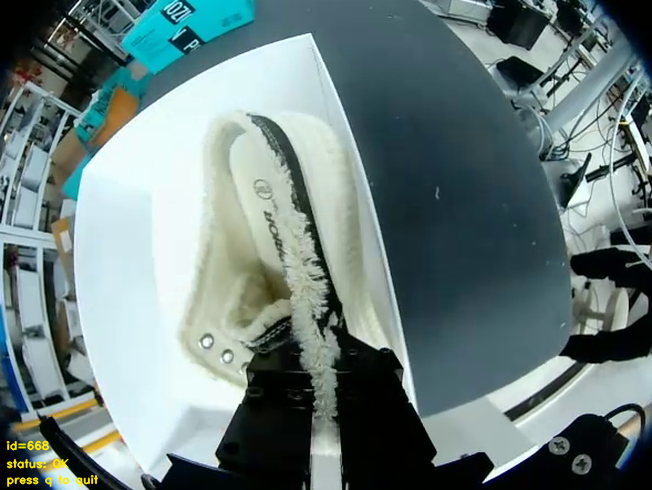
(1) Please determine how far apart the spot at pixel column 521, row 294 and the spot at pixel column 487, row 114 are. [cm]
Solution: 24.9 centimetres
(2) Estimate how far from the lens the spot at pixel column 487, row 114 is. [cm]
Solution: 23.7 centimetres
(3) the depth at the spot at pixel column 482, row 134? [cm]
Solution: 23.6 centimetres
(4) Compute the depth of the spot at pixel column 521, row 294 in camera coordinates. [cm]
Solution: 20.9 centimetres
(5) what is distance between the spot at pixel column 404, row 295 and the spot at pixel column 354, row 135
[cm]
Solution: 18.9 centimetres
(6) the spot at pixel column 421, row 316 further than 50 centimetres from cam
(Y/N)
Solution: N
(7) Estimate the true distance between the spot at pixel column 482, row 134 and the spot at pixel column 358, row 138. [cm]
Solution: 17.3 centimetres
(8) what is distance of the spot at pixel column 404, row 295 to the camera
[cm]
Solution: 22.9 centimetres
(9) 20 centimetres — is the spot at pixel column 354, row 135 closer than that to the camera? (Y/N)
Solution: N
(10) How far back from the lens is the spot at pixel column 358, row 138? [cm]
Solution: 25.5 centimetres
